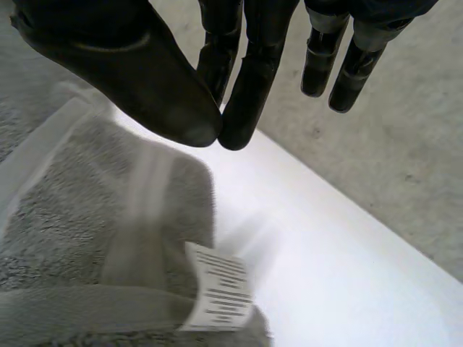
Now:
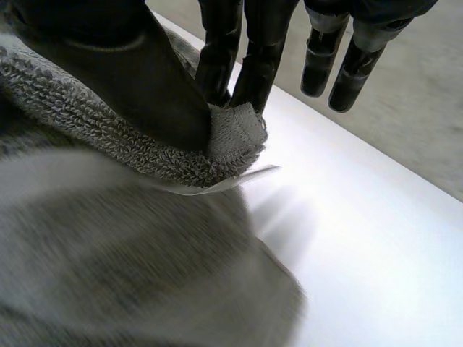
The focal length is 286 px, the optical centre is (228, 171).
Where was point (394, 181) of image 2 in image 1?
[352, 224]
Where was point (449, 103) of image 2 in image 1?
[402, 152]
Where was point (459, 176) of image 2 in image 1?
[409, 220]
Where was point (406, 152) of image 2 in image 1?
[363, 194]
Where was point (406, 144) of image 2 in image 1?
[364, 186]
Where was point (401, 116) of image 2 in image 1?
[360, 160]
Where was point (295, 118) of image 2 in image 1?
[260, 155]
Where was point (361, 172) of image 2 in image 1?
[321, 215]
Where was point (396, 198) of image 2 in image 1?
[352, 243]
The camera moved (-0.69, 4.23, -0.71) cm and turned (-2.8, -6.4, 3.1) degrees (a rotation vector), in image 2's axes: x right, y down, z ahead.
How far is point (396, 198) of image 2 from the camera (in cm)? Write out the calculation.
Match in image 1: (352, 243)
Lens distortion: small
With the camera's turn undone = (352, 243) rotated by (2.8, 6.4, -3.1) degrees = (394, 224)
Disparity in y = 224 - 198 = 26 px
Pixels from centre = 224 - 171 = 53 px
Depth = (focal length · move down - pixels from centre · move ahead) / disparity = (286 · 4.23 - 53 · (-0.71)) / 26 = (1209.78 - (-37.63)) / 26 = 1247.41 / 26 = 48.0 cm
